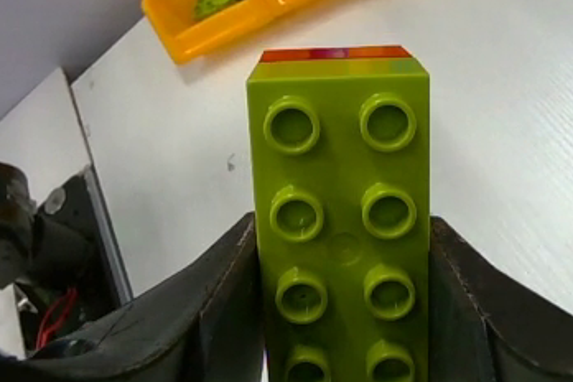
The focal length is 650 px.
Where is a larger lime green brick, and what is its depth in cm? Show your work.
Location: (340, 127)
Edge pixels: (258, 230), (429, 224)
Size in pixels = sqrt((429 - 258)^2 + (230 - 224)^2) = 171 px
True size ≈ 3.1 cm
Depth = focal length * true size / size in pixels = 650 * 3.1 / 171 = 11.8 cm
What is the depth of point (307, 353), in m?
0.121
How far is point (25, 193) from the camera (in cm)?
55.7
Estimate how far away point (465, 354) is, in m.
0.087
